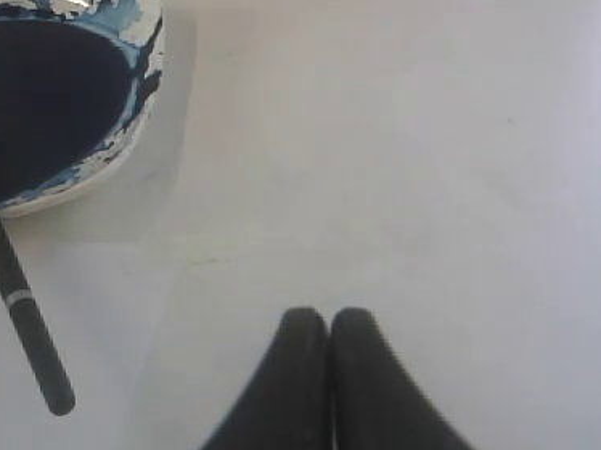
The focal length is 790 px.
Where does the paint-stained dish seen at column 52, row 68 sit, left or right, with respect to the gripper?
left
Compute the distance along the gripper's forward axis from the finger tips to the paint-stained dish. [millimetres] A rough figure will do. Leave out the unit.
367
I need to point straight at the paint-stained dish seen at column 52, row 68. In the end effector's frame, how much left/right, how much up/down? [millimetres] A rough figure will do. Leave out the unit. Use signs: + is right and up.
[-154, -42]
